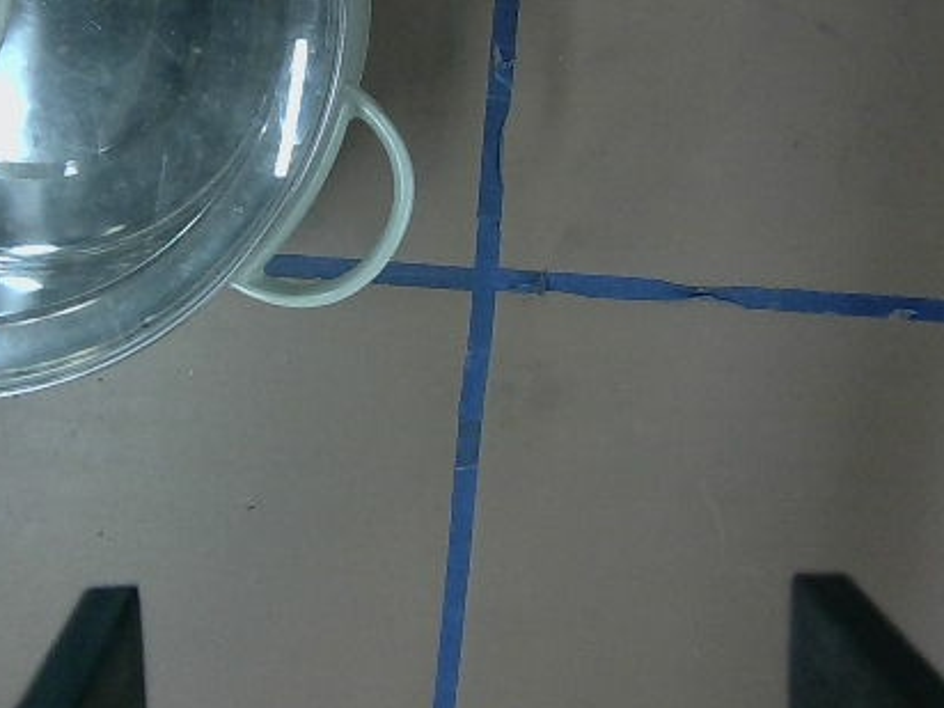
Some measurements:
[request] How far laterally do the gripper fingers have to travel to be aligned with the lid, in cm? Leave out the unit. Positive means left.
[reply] 10.9
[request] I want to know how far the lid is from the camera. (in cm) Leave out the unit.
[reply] 27.0
